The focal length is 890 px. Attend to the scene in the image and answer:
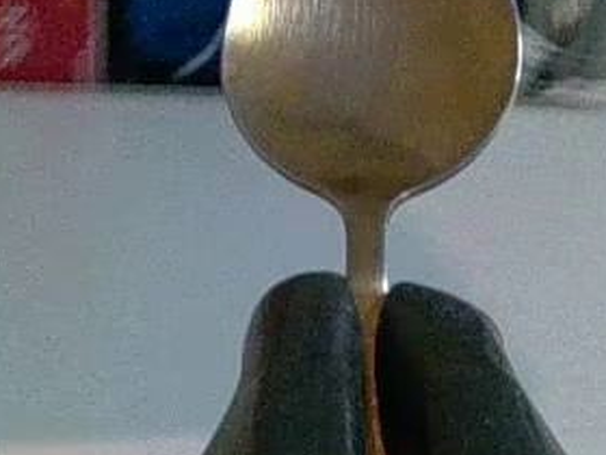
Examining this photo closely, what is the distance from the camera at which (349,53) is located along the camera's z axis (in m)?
0.129

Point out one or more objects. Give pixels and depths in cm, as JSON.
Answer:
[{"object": "spoon", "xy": [373, 27], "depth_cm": 13.0}]

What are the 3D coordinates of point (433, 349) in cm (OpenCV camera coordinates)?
(1.2, 1.1, 8.1)

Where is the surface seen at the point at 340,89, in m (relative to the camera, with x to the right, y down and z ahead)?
(0.006, -0.020, 0.127)

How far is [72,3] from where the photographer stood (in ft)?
2.282

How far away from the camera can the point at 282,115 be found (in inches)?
5.01

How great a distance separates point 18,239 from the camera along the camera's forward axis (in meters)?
0.461

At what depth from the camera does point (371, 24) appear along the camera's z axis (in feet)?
0.428

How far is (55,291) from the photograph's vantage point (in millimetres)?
413

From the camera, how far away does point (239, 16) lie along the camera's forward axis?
13.5cm

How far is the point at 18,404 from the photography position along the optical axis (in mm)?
329

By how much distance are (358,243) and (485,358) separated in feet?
0.131
